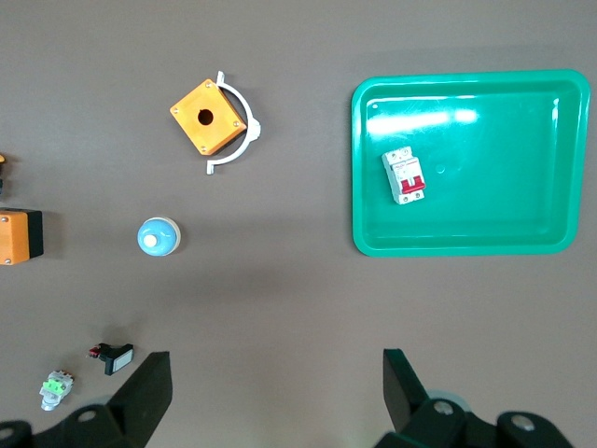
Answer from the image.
My fingers need to get to the white breaker at pixel (403, 167). Left or right, up or down, forward or back, by how much each? Answer in cm.
Answer: Right: 15.4cm, up: 10.0cm, forward: 34.1cm
